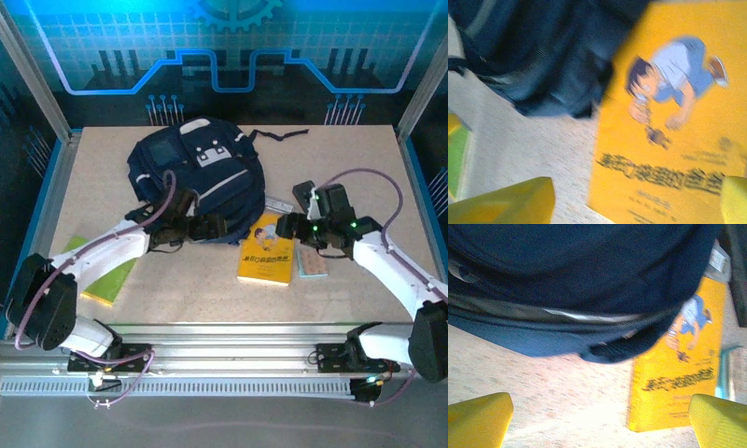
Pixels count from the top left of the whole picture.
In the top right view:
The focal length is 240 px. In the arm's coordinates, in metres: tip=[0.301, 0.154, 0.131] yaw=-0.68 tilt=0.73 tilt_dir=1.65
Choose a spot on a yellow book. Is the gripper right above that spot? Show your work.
Yellow book: pixel (706, 128)
Going straight down, the gripper lands at: (709, 149)
Gap right in the image ≈ -0.003 m
Gap up in the image ≈ 0.016 m
Image right, in the arm's axes = (cos(yaw), sin(yaw)) = (cos(-0.68), sin(-0.68)) = (0.778, -0.629)
Image up, in the arm's axes = (-sin(yaw), cos(yaw)) = (0.629, 0.778)
Move = gap right × image right + gap up × image up = -0.003 × (0.778, -0.629) + 0.016 × (0.629, 0.778) = (0.008, 0.014) m
Goal = tip + move = (0.301, 0.154) + (0.008, 0.014) = (0.309, 0.168) m
Length of the move = √(0.008² + 0.014²) = 0.016 m
Lined up (within 0.02 m)? 0.016 < 0.02, so yes
